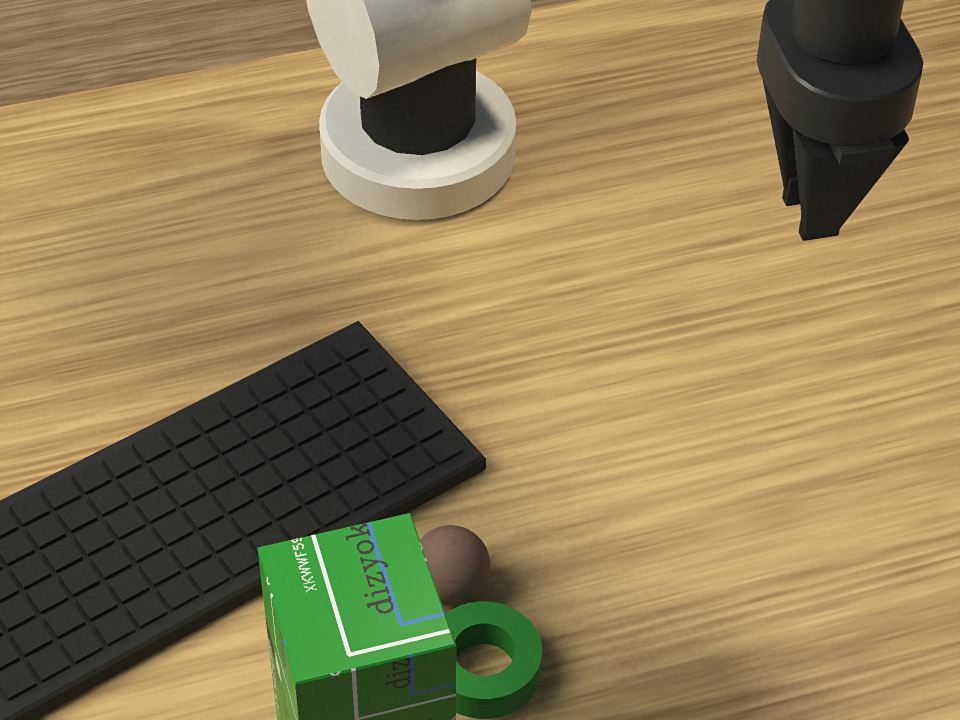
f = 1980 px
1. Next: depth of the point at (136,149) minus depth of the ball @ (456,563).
26.9 centimeters
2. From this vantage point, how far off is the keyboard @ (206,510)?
108.3 centimeters
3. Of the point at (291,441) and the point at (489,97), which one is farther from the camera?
the point at (489,97)
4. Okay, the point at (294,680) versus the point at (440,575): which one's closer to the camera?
the point at (294,680)
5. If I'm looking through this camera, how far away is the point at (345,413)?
113.1 centimeters
